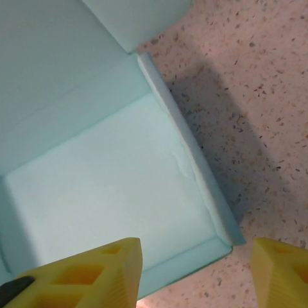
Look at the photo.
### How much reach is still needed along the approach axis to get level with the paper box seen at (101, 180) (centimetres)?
6.9

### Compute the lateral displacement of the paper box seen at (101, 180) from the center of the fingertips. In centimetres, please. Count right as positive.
-6.0

